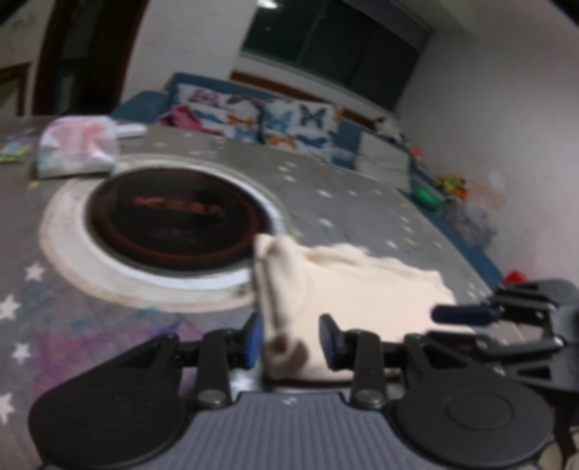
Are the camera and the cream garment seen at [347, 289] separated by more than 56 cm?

nope

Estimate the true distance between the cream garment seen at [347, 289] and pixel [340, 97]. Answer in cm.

273.0 cm

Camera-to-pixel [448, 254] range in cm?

52.4 cm

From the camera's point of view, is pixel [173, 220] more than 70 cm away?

nope

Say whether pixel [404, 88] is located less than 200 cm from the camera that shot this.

nope

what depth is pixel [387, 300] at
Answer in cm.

27.1 cm

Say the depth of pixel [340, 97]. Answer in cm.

239.2 cm

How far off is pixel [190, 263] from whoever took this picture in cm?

23.9 cm

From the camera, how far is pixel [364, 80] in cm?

252.1 cm

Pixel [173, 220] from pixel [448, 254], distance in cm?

54.2 cm

